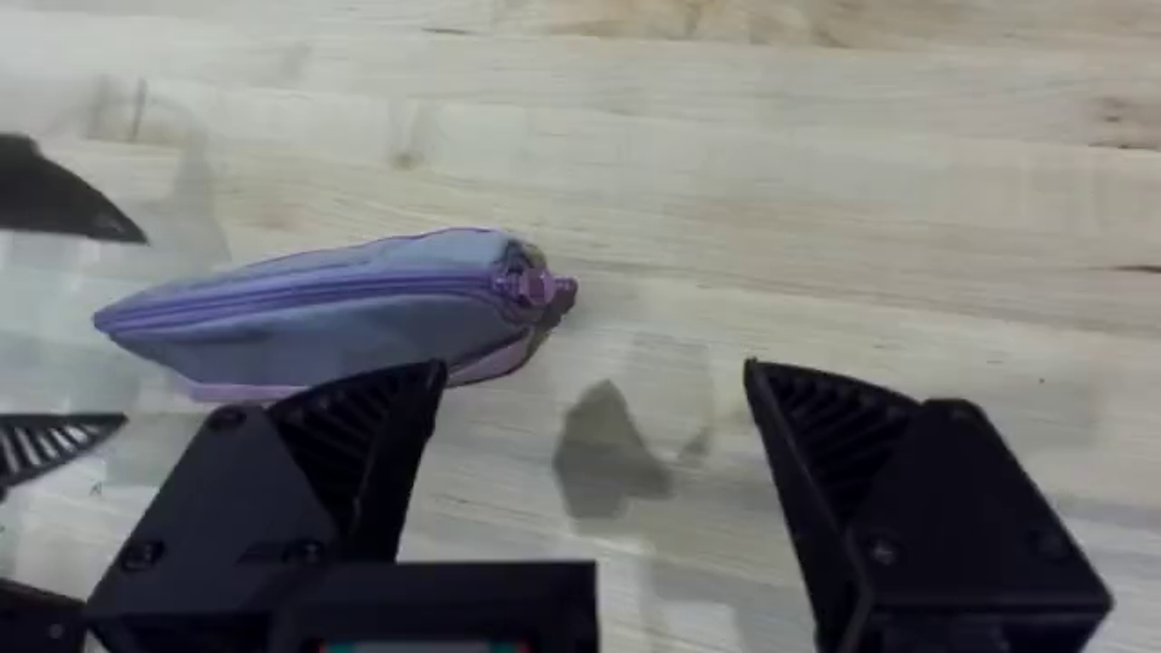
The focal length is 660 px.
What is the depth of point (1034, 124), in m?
0.334
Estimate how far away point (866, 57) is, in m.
0.355
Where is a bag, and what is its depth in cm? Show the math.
Pixel: (292, 323)
Opposite edges: (136, 353), (575, 288)
Size in the image = sqrt((575 - 136)^2 + (353 - 288)^2) = 444 px
Physical size: about 23.6 cm
Distance = focal length * physical size / size in the image = 660 * 23.6 / 444 = 35.1 cm
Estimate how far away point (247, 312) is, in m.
0.317
